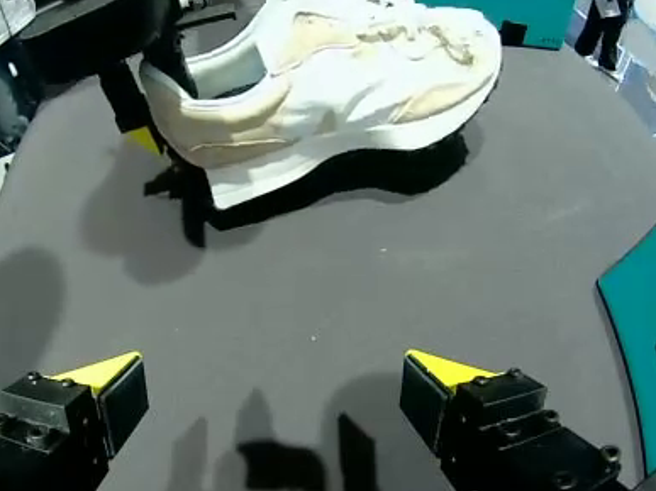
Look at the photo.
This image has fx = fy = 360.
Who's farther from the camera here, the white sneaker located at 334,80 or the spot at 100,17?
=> The white sneaker located at 334,80 sits farther back.
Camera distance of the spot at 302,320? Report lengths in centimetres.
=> 24.8 cm.
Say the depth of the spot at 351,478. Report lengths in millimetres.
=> Somewhere near 193 mm.
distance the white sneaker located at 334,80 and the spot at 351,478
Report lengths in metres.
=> ~0.261 m
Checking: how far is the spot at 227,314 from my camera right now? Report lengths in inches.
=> It's 9.8 in away.
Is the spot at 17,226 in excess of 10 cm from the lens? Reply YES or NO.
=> YES
